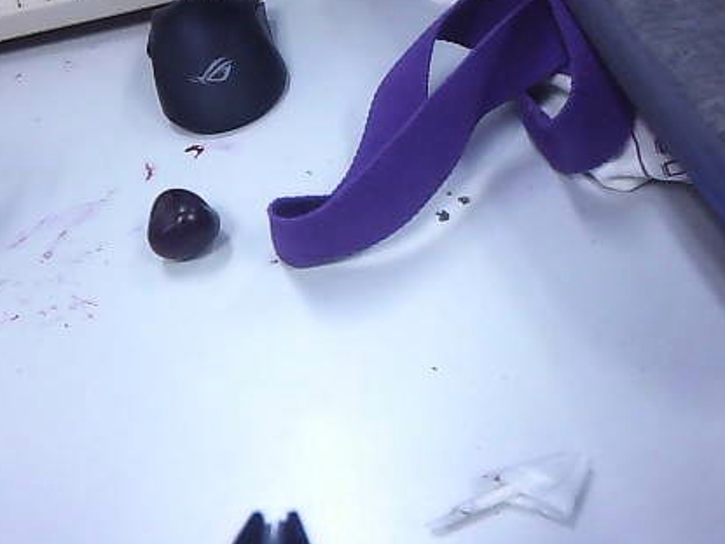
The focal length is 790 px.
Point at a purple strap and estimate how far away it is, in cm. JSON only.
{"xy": [425, 142], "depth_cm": 29.5}
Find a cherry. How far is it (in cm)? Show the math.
Position in the image: (182, 224)
Edges: (147, 225), (220, 225)
Apparent size = 220 − 147 = 73 px
True size ≈ 2.9 cm
Distance from the camera = focal length × true size / apparent size = 790 × 2.9 / 73 = 31.4 cm
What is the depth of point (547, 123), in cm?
30.6
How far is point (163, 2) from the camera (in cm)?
49.6
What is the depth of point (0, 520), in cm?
24.9
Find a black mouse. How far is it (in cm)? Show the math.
Position in the image: (217, 58)
Edges: (154, 82), (273, 42)
Apparent size = √((273 − 154)² + (82 − 42)²) = 126 px
True size ≈ 6.5 cm
Distance from the camera = focal length × true size / apparent size = 790 × 6.5 / 126 = 40.8 cm
